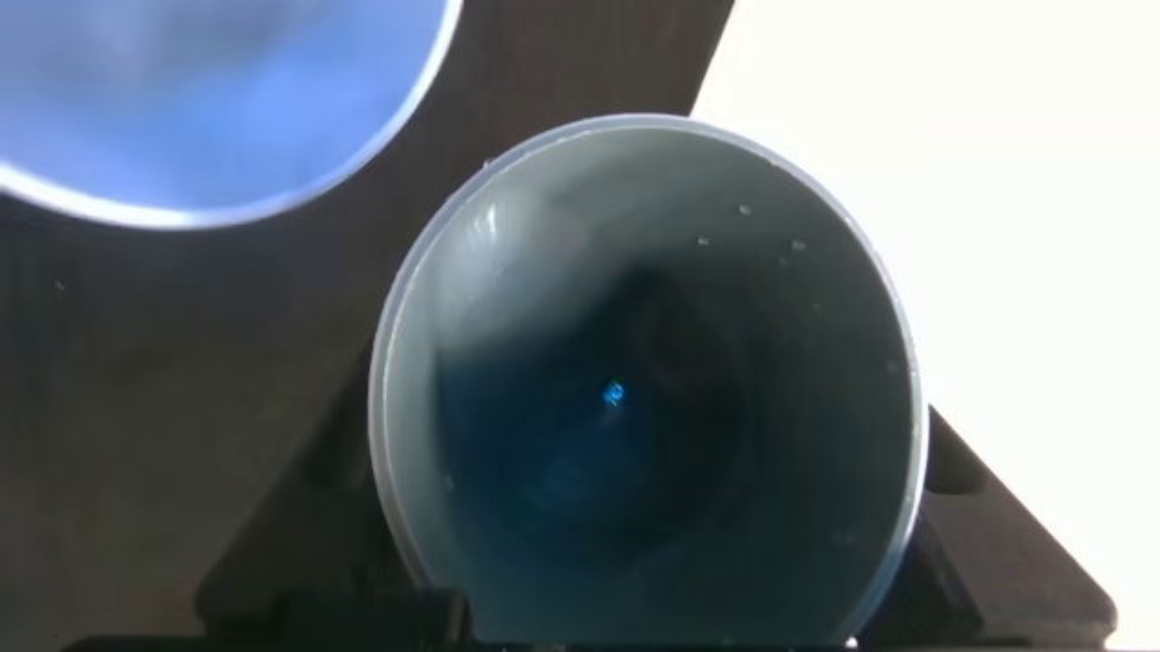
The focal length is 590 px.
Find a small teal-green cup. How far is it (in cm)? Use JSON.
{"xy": [646, 363], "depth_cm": 14.1}
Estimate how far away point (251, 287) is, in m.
0.217
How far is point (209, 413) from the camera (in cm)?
23.2
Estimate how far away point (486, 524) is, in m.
0.102
